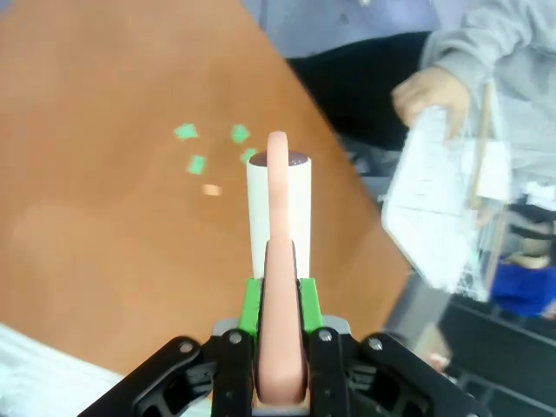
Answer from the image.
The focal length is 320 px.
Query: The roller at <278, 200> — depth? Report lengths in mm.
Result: 157 mm
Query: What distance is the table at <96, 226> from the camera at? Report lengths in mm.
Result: 367 mm
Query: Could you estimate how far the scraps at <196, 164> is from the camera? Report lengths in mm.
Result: 444 mm
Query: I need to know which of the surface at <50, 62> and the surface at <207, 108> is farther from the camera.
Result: The surface at <207, 108>
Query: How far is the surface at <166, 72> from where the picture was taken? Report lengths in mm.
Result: 379 mm
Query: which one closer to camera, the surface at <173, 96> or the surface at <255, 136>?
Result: The surface at <173, 96>
